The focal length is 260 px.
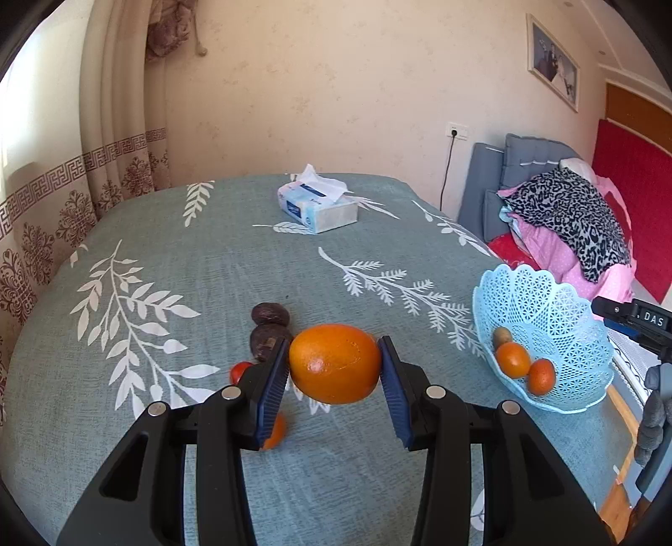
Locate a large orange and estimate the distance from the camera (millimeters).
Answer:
(335, 363), 98 millimeters

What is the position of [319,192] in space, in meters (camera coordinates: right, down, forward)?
(-0.023, -0.149, 0.434)

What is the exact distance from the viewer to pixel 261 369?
0.286 ft

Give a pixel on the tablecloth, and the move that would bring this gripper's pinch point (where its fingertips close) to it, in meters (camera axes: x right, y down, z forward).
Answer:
[210,269], offset (-0.166, -0.046, 0.194)

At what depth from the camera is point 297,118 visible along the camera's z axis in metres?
1.013

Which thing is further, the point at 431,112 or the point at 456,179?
the point at 456,179

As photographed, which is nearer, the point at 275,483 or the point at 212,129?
the point at 275,483

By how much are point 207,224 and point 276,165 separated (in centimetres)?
82.3

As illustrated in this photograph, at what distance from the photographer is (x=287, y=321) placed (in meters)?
0.251

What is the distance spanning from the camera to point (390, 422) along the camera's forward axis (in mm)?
189

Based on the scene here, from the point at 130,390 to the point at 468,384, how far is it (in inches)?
13.18

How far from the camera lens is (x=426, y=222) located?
0.488 meters

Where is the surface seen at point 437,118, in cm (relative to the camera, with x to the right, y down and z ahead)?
(59.0, -89.4, 117.1)

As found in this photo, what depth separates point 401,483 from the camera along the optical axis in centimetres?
14.3

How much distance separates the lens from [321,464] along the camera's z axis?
0.157 m

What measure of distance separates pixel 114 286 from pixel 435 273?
18.61 inches

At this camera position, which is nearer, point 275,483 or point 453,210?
point 275,483

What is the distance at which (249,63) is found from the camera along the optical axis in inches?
30.98

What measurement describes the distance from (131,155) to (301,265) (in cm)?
72.8
